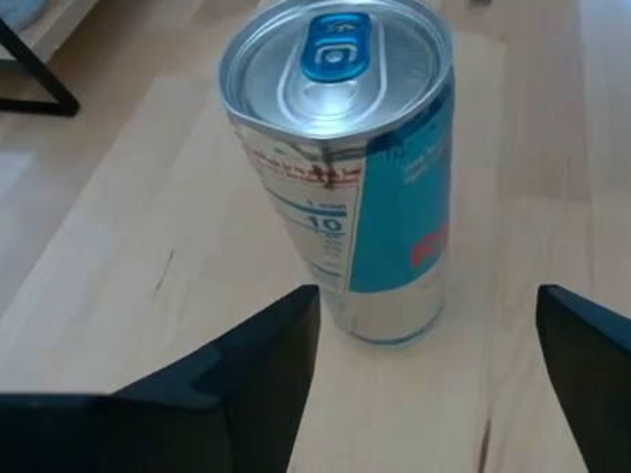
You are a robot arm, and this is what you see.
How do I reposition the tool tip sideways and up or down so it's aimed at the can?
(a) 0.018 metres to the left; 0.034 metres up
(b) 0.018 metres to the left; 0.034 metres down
(a)

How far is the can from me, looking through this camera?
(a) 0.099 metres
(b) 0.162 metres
(a)

